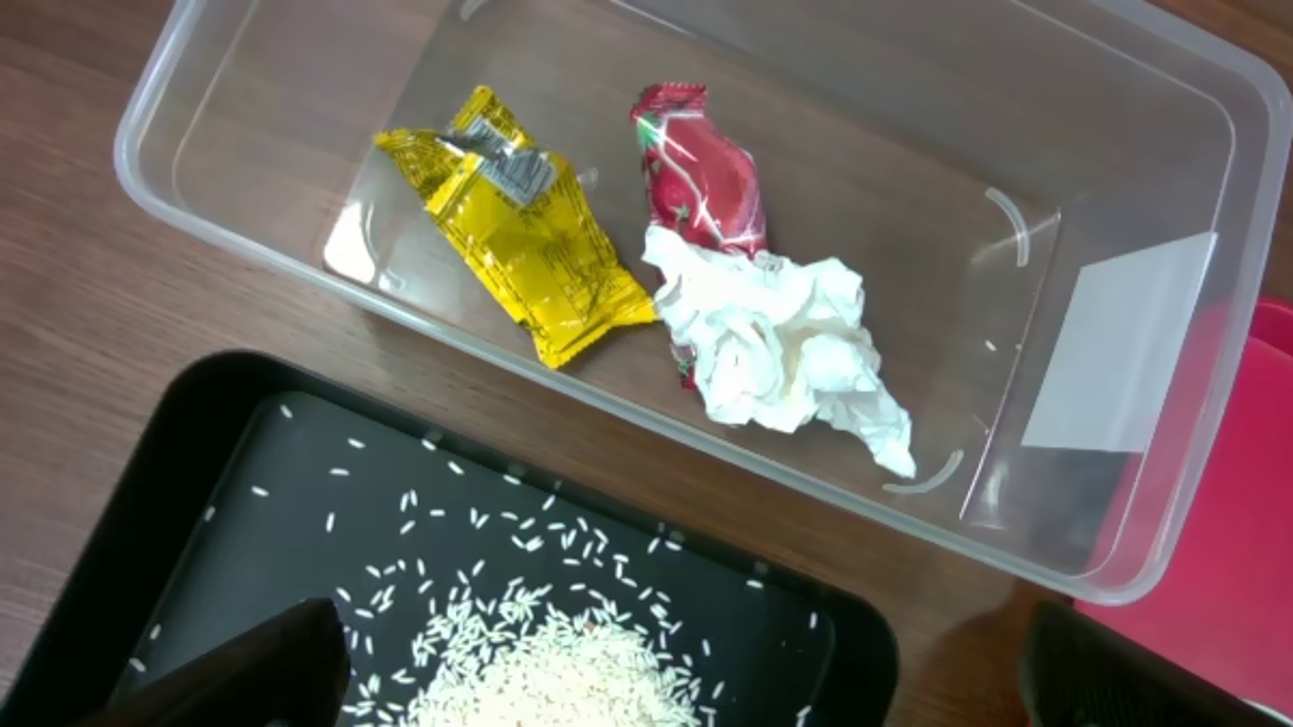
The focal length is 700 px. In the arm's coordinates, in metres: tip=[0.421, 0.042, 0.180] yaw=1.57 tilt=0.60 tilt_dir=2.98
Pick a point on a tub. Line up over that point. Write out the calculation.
Tub: at (1205, 280)
Spot straight below the gripper: (633, 534)
Error right in the picture: about 0.183 m
Error up in the picture: about 0.089 m
Picture right, in the arm's axes = (cos(yaw), sin(yaw)) = (cos(1.57), sin(1.57)) = (0.001, 1.000)
Picture up, in the arm's axes = (-sin(yaw), cos(yaw)) = (-1.000, 0.001)
Move = error right * picture right + error up * picture up = 0.183 * (0.001, 1.000) + 0.089 * (-1.000, 0.001) = (-0.089, 0.183) m
Target = tip + move = (0.421, 0.042) + (-0.089, 0.183) = (0.332, 0.225) m
Distance to move = sqrt((-0.089)^2 + 0.183^2) = 0.203 m
Lined up to begin with (within 0.02 m)? 0.203 >= 0.02, so no
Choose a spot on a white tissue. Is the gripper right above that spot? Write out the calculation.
White tissue: at (775, 345)
Spot straight below the gripper: (633, 534)
Error right in the picture: about 0.047 m
Error up in the picture: about 0.069 m
Picture right, in the arm's axes = (cos(yaw), sin(yaw)) = (cos(1.57), sin(1.57)) = (0.001, 1.000)
Picture up, in the arm's axes = (-sin(yaw), cos(yaw)) = (-1.000, 0.001)
Move = error right * picture right + error up * picture up = 0.047 * (0.001, 1.000) + 0.069 * (-1.000, 0.001) = (-0.069, 0.047) m
Target = tip + move = (0.421, 0.042) + (-0.069, 0.047) = (0.352, 0.089) m
Distance to move = sqrt((-0.069)^2 + 0.047^2) = 0.083 m
Lined up (within 0.02 m)? 0.083 >= 0.02, so no
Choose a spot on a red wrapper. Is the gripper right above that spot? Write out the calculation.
Red wrapper: at (695, 162)
Spot straight below the gripper: (633, 534)
Error right in the picture: about 0.019 m
Error up in the picture: about 0.139 m
Picture right, in the arm's axes = (cos(yaw), sin(yaw)) = (cos(1.57), sin(1.57)) = (0.001, 1.000)
Picture up, in the arm's axes = (-sin(yaw), cos(yaw)) = (-1.000, 0.001)
Move = error right * picture right + error up * picture up = 0.019 * (0.001, 1.000) + 0.139 * (-1.000, 0.001) = (-0.139, 0.019) m
Target = tip + move = (0.421, 0.042) + (-0.139, 0.019) = (0.282, 0.061) m
Distance to move = sqrt((-0.139)^2 + 0.019^2) = 0.140 m
Lined up (within 0.02 m)? 0.140 >= 0.02, so no
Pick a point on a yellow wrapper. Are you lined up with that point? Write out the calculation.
Yellow wrapper: at (517, 226)
Spot straight below the gripper: (633, 534)
Error right in the picture: about -0.044 m
Error up in the picture: about 0.109 m
Picture right, in the arm's axes = (cos(yaw), sin(yaw)) = (cos(1.57), sin(1.57)) = (0.001, 1.000)
Picture up, in the arm's axes = (-sin(yaw), cos(yaw)) = (-1.000, 0.001)
Move = error right * picture right + error up * picture up = -0.044 * (0.001, 1.000) + 0.109 * (-1.000, 0.001) = (-0.109, -0.044) m
Target = tip + move = (0.421, 0.042) + (-0.109, -0.044) = (0.312, -0.002) m
Distance to move = sqrt((-0.109)^2 + (-0.044)^2) = 0.118 m
Lined up (within 0.02 m)? 0.118 >= 0.02, so no
